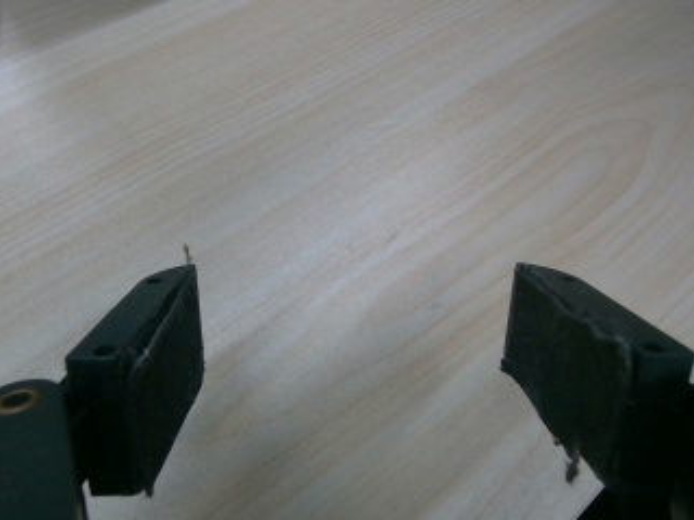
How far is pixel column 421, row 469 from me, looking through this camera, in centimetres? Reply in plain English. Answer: Somewhere near 11.3 cm.
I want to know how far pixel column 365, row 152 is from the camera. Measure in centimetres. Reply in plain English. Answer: It's 15.3 cm away.
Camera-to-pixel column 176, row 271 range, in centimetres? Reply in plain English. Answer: That's 8.9 cm.
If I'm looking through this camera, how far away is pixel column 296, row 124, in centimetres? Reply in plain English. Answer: Its depth is about 15.4 cm.
